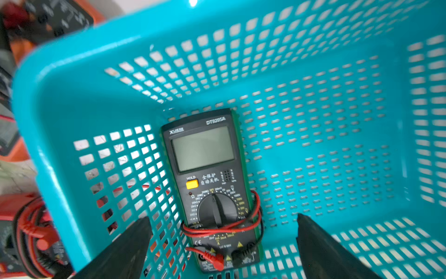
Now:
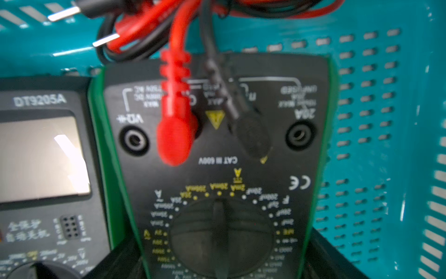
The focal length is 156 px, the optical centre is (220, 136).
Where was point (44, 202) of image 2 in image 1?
[215, 165]
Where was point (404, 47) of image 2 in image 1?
[385, 62]
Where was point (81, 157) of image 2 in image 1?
[230, 143]
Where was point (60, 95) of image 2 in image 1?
[223, 117]
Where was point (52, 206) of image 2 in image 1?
[219, 166]
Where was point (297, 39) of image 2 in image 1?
[321, 70]
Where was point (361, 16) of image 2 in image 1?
[355, 52]
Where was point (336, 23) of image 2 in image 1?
[342, 58]
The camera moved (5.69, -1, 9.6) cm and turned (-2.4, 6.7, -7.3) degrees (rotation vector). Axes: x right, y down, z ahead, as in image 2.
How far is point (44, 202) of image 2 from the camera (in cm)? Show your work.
In image 1: (215, 165)
Lens distortion: small
Without the rotation = (215, 165) rotated by (2.4, -6.7, 7.3) degrees = (193, 157)
Disparity in x = 193 - 44 = 149 px
Pixels from centre = 193 - 220 = -27 px
Depth = (focal length * move right - pixels from centre * move ahead) / disparity = (156 * 5.69 - (-27) * 9.6) / 149 = (887.64 - (-259.2)) / 149 = 1146.84 / 149 = 7.7 cm
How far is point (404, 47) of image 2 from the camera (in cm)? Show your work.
In image 1: (385, 62)
Lens distortion: small, but non-square pixels can throw off triangulation
Depth by eye ~ 10.0 cm
